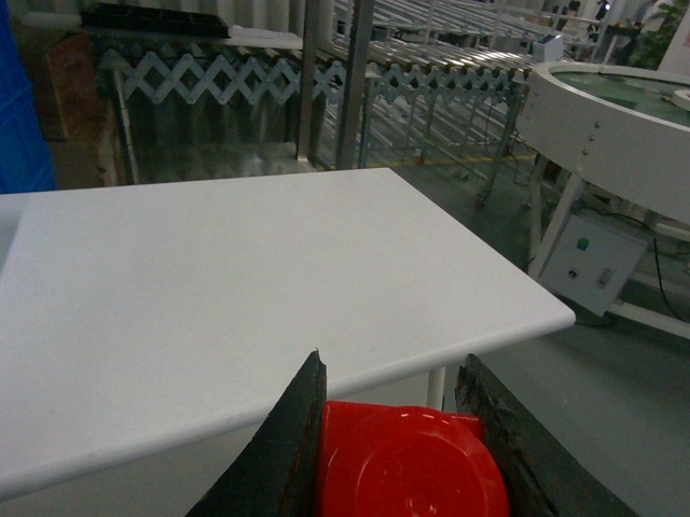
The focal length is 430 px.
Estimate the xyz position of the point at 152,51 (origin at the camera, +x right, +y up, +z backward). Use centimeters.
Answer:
(-66.5, 73.1, -144.0)

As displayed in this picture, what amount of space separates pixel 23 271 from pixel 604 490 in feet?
1.964

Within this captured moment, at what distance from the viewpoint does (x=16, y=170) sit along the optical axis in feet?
2.619

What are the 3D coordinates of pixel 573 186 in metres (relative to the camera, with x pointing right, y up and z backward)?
(0.765, 0.283, -1.484)

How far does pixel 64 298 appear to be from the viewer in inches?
18.32

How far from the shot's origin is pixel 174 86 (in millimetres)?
1494

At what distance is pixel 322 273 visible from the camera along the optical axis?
568 mm

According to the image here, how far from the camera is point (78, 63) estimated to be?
1.090 metres

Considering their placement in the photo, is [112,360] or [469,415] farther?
[112,360]

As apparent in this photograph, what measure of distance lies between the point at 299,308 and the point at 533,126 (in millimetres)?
1504

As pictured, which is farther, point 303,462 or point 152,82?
point 152,82

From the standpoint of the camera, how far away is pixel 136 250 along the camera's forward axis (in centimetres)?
55.6

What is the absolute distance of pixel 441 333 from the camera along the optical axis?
49.4 cm

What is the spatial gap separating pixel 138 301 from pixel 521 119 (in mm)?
1728

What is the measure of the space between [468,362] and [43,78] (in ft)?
3.818

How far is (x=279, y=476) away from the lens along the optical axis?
0.064m

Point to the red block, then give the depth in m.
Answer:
[415,464], 0.065 m

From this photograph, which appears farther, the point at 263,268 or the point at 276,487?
the point at 263,268
